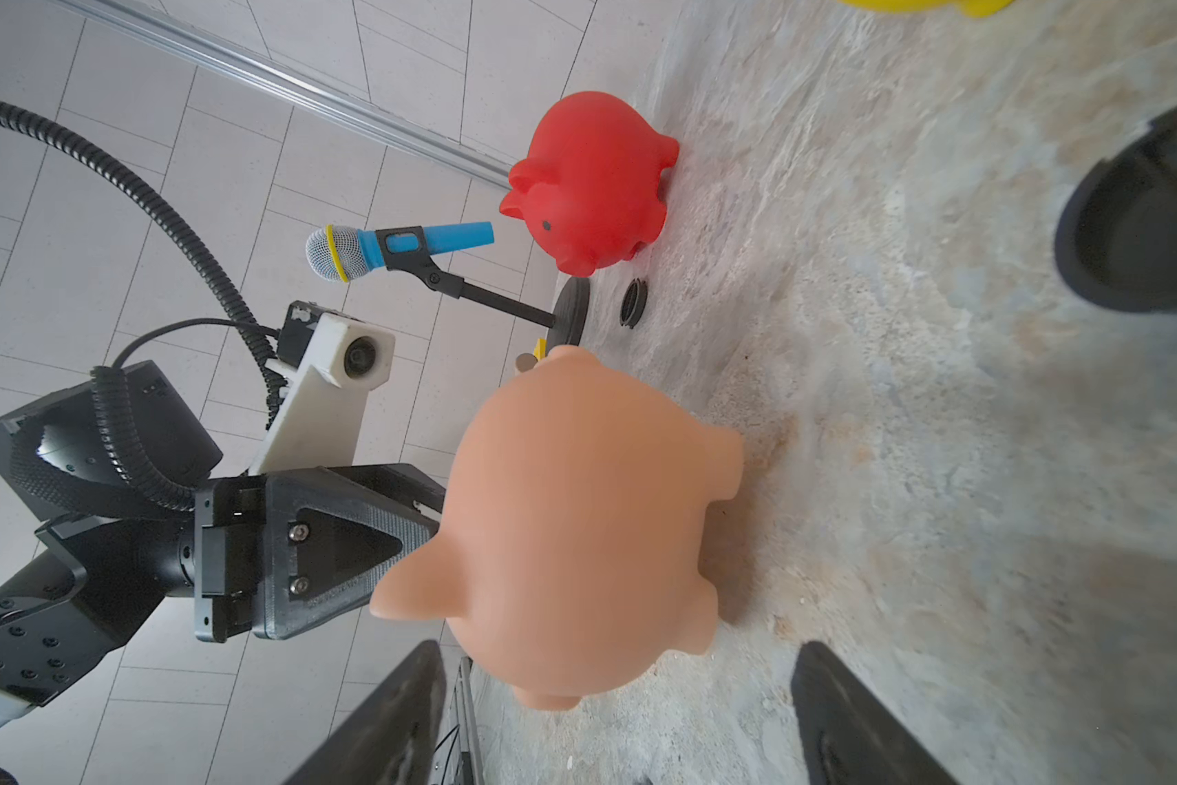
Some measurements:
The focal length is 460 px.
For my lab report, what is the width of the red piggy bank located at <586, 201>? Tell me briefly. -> About 110mm across.
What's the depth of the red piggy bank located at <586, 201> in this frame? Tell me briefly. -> Close to 326mm.
